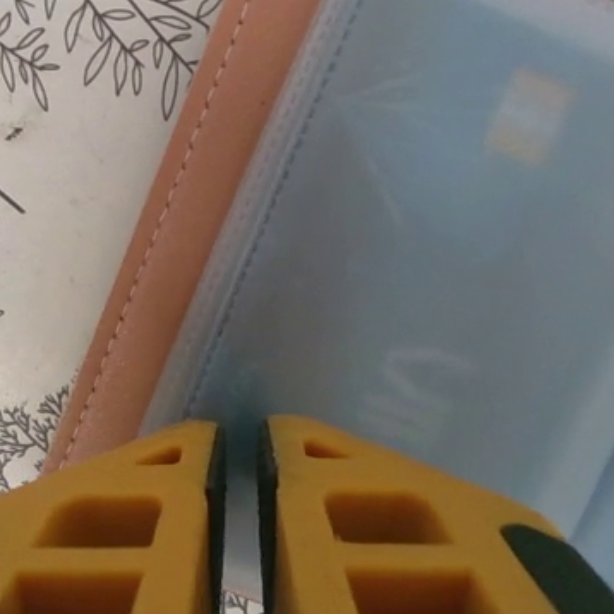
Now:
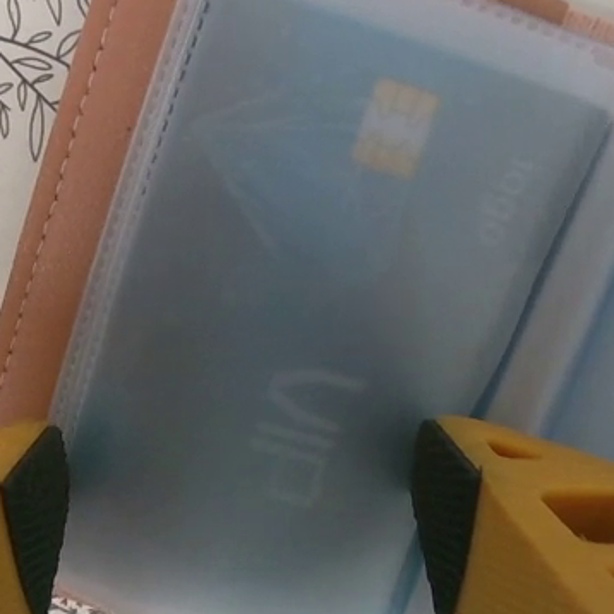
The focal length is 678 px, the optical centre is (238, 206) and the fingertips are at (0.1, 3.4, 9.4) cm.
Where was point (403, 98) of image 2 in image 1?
[539, 89]
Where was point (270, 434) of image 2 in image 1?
[378, 407]
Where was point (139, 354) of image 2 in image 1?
[268, 319]
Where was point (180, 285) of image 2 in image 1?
[314, 253]
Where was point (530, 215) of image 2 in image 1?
out of view
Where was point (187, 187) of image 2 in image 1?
[328, 160]
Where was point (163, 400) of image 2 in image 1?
[287, 363]
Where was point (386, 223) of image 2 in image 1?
[512, 207]
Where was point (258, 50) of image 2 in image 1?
[407, 30]
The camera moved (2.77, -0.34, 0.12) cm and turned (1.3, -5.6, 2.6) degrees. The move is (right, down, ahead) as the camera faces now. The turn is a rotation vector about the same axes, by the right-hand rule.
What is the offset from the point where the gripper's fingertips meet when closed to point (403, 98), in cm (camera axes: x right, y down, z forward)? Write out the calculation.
Same point in image 1: (539, 89)
Lens distortion: small
With the camera's turn undone = (539, 89) rotated by (-1.3, 5.6, -2.6) degrees = (615, 84)
Shift in x = 615 − 403 = 212 px
Pixels from centre = 615 − 238 = 377 px
Depth = (focal length × move right − pixels from centre × move ahead) / shift = (678 × 2.77 − 377 × 0.12) / 212 = (1878.06 − 45.24) / 212 = 1832.82 / 212 = 8.6 cm
Right of the camera = (x − centre x) × depth / focal length = (403 − 238) × 8.6 / 678 = 2.1 cm
Down from the camera = (y − centre y) × depth / focal length = (98 − 206) × 8.6 / 678 = -1.4 cm
From the fingertips = (right, down, depth) − fingertips = (2.1, -1.4, 8.6) − (0.1, 3.4, 9.4) = (2.0, -4.8, -0.8) cm
Is that point where the fingertips would close? no
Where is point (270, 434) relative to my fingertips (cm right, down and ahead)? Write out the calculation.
Same point in image 1: (378, 407)
Lens distortion: small
With the camera's turn undone = (378, 407) rotated by (-1.3, 5.6, -2.6) degrees = (460, 421)
Shift in x = 460 − 270 = 190 px
Pixels from centre = 460 − 238 = 222 px
Depth = (focal length × move right − pixels from centre × move ahead) / shift = (678 × 2.77 − 222 × 0.12) / 190 = (1878.06 − 26.64) / 190 = 1851.42 / 190 = 9.7 cm
Right of the camera = (x − centre x) × depth / focal length = (270 − 238) × 9.7 / 678 = 0.5 cm
Down from the camera = (y − centre y) × depth / focal length = (434 − 206) × 9.7 / 678 = 3.3 cm
From the fingertips = (right, down, depth) − fingertips = (0.5, 3.3, 9.7) − (0.1, 3.4, 9.4) = (0.4, -0.1, 0.3) cm
Is that point where the fingertips would close? yes
